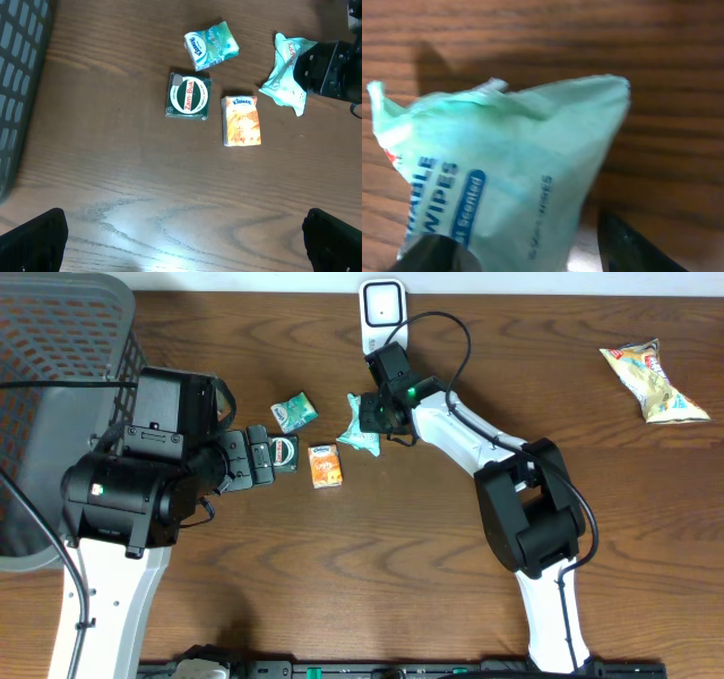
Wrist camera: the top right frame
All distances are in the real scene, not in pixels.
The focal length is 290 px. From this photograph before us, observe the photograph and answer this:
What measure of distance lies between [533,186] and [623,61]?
49mm

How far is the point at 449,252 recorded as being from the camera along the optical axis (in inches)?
2.96

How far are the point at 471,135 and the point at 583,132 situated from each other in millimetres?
30

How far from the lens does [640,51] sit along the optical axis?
0.299 feet

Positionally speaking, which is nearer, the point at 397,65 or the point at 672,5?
the point at 672,5

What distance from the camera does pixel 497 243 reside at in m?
0.07

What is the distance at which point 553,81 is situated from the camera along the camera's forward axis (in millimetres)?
98

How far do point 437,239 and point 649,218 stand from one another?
0.07 meters

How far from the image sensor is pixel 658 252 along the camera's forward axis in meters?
0.07

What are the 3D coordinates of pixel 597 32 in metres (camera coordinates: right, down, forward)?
(0.017, -0.033, 0.093)

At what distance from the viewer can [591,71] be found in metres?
0.10

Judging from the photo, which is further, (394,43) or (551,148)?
(394,43)

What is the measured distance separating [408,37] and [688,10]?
97mm

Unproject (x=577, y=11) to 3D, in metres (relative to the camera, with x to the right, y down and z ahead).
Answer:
(0.011, -0.040, 0.094)

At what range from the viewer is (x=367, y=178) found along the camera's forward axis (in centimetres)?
11.8

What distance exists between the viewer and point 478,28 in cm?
10.1

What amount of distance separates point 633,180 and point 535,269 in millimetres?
42

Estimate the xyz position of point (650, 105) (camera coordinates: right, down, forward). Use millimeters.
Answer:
(33, -10, 92)

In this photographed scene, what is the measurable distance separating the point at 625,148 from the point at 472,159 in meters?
0.05

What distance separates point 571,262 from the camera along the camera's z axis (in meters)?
0.10

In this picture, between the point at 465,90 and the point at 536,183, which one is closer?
the point at 536,183
